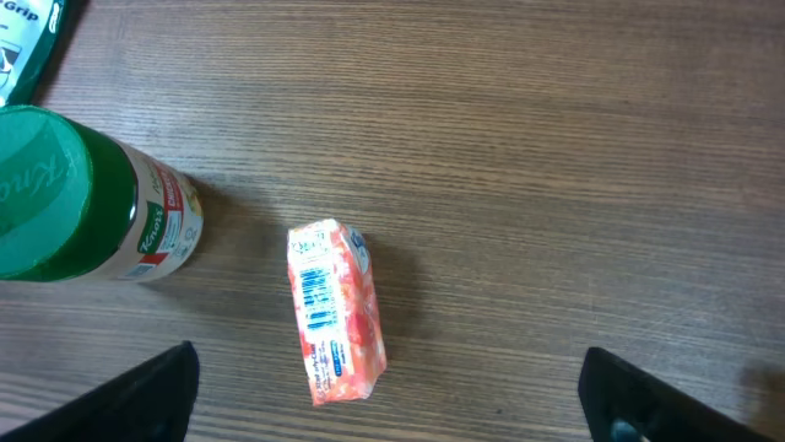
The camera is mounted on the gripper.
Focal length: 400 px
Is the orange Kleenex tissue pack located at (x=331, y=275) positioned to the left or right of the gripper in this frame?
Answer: For the orange Kleenex tissue pack, it's left.
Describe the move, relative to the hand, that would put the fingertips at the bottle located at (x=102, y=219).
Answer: The bottle located at (x=102, y=219) is 109 mm to the left, 9 mm up and 64 mm forward.
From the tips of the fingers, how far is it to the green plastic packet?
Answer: About 295 mm.
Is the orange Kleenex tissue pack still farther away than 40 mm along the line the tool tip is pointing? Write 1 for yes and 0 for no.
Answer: 1
